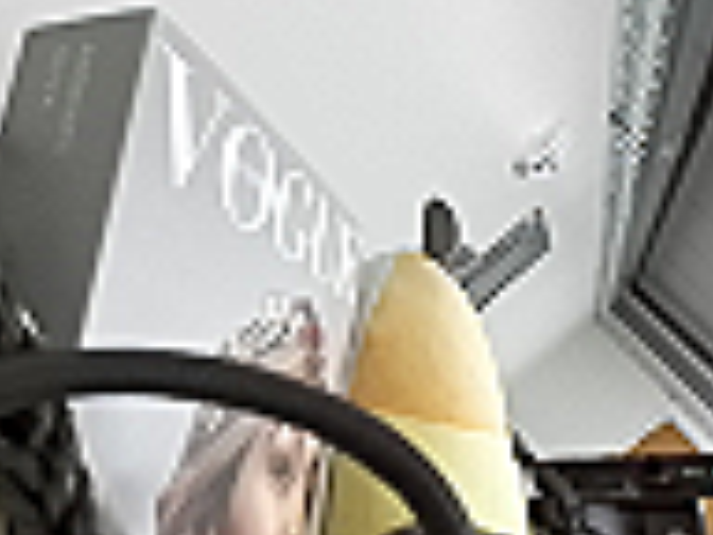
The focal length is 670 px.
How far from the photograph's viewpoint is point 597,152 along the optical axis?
1.665 metres

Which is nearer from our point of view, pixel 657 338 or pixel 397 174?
pixel 397 174

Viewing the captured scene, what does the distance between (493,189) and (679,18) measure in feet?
1.446

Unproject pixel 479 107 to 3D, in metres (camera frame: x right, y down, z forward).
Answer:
(0.198, -0.261, 1.104)

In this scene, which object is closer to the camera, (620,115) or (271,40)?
(271,40)

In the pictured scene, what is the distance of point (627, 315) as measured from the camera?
12.100ft

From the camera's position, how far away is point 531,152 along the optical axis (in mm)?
1364

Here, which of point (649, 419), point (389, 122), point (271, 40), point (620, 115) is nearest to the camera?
point (271, 40)

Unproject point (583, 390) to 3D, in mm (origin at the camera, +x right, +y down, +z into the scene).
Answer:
(1206, 657, 3647)

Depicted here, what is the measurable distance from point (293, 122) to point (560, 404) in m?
3.178

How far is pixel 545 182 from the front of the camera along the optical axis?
5.168 feet

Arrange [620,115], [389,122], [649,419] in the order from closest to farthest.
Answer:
[389,122] < [620,115] < [649,419]

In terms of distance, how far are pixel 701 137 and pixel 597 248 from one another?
545mm

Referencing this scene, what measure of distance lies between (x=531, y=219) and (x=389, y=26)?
101.9cm

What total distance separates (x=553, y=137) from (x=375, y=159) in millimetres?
498

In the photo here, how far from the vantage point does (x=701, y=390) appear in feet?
11.637

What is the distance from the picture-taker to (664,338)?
141.97 inches

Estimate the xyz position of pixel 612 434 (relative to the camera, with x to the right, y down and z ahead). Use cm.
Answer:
(134.2, 88.1, 359.4)

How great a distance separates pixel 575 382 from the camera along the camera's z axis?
11.995 feet

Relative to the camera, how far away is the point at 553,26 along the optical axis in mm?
1055

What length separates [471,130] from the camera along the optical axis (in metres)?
1.149

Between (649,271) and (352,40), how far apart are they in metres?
3.137
